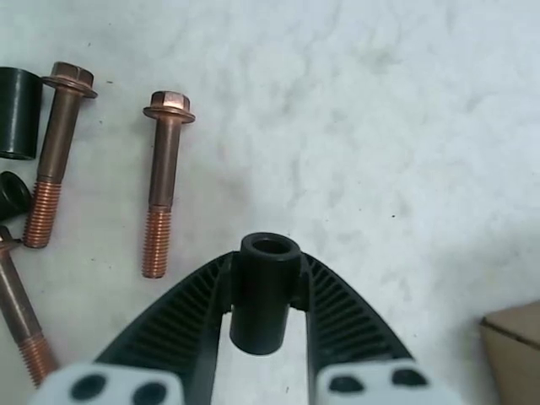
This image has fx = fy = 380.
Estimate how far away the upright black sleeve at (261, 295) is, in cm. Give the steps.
Physical span ≈ 4.0 cm
Edges: (249, 353), (274, 234)
Span in pixels = √((274 - 249)² + (353 - 234)²) = 122 px
Distance = focal length × physical span / span in pixels = 380 × 4.0 / 122 = 12.5 cm
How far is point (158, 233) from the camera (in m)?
0.15
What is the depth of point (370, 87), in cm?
16.3
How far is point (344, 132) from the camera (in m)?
0.16
